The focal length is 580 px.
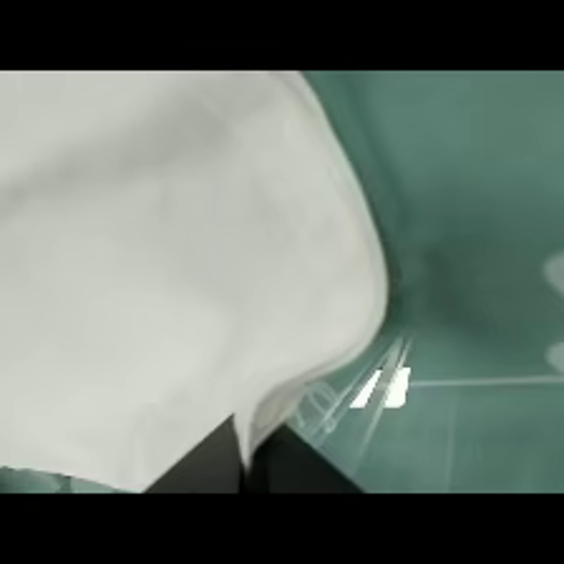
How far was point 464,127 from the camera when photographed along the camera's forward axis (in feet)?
0.422

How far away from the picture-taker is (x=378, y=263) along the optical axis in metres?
0.162

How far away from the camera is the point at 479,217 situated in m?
0.138

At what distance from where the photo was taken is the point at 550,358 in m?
0.148

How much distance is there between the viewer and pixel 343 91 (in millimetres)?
140

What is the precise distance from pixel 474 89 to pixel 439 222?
0.108ft

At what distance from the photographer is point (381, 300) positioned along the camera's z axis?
168mm

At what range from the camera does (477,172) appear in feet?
0.434

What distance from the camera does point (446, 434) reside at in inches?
7.23

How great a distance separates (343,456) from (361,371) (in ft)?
0.155

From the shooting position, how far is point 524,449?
16.9 centimetres

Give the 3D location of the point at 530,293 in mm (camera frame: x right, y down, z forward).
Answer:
(70, -5, 142)

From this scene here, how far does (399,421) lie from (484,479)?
0.031 meters

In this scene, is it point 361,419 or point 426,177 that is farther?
point 361,419

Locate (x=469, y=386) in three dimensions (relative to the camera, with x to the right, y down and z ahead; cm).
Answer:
(6.5, 2.1, 16.8)

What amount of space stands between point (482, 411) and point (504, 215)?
0.064 meters

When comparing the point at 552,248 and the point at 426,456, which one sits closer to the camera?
the point at 552,248

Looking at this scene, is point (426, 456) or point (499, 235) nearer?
point (499, 235)

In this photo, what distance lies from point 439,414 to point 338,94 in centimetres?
10.1

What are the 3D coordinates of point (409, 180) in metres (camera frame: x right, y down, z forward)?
(0.041, -0.033, 0.143)

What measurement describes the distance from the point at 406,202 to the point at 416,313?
34 millimetres
